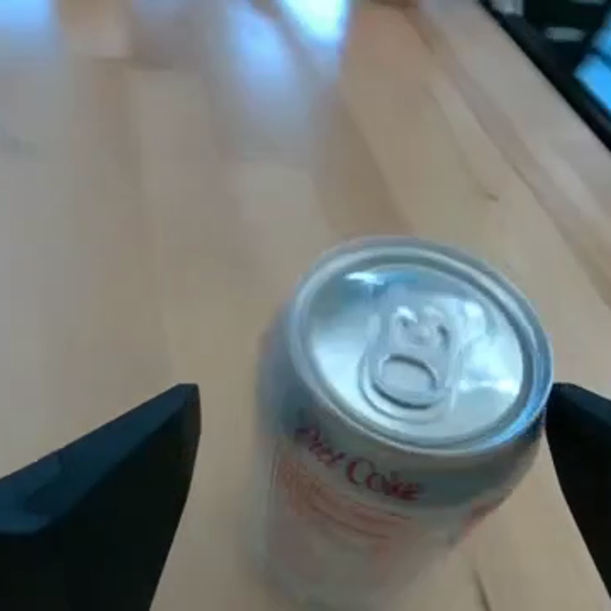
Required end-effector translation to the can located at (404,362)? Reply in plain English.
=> About 0.7 centimeters right, 1.2 centimeters up and 0.4 centimeters back.
